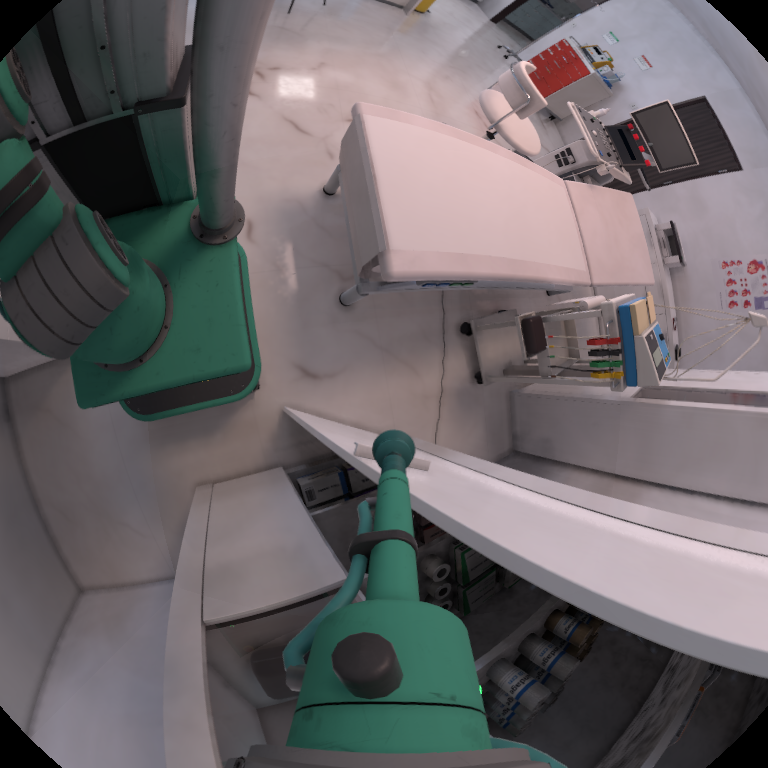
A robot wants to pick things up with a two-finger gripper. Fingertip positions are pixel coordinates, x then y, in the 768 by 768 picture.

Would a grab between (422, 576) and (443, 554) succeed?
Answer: Yes

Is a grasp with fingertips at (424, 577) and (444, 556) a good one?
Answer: Yes

